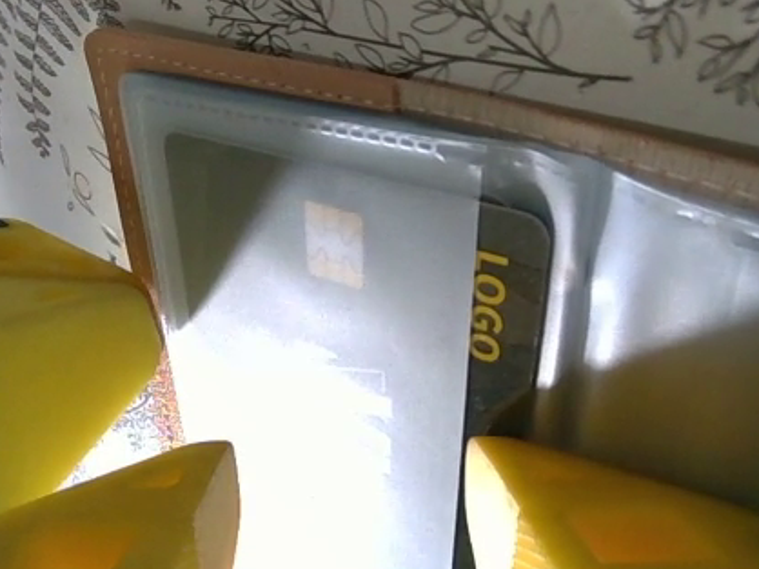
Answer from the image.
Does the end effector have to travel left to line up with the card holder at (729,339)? No
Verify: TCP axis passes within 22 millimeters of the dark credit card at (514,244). No
